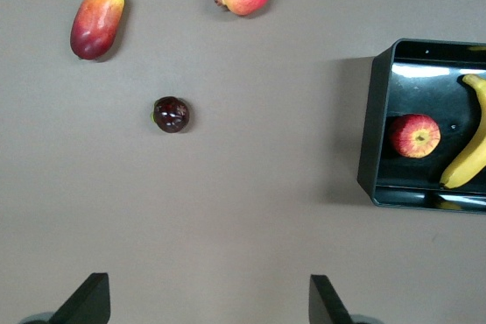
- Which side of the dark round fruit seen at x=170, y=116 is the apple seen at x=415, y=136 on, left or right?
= right
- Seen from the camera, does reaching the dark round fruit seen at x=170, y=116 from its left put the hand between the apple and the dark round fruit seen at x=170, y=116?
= no
